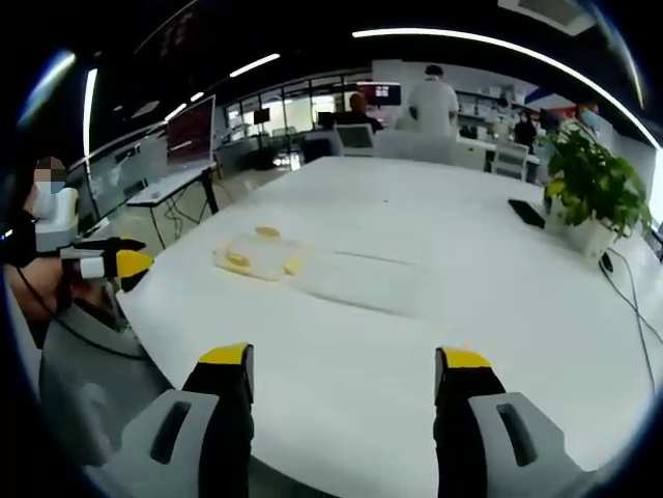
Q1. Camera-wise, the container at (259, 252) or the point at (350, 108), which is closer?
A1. The container at (259, 252).

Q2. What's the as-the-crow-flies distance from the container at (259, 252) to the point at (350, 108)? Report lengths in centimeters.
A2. Approx. 226.9 centimeters.

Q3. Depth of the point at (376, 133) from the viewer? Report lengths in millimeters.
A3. Approx. 1066 millimeters.

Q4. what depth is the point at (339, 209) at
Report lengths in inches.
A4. Approx. 21.5 inches.

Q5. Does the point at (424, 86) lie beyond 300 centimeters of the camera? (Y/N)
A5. N.

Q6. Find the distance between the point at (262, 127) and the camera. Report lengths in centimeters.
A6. Approx. 449.3 centimeters.

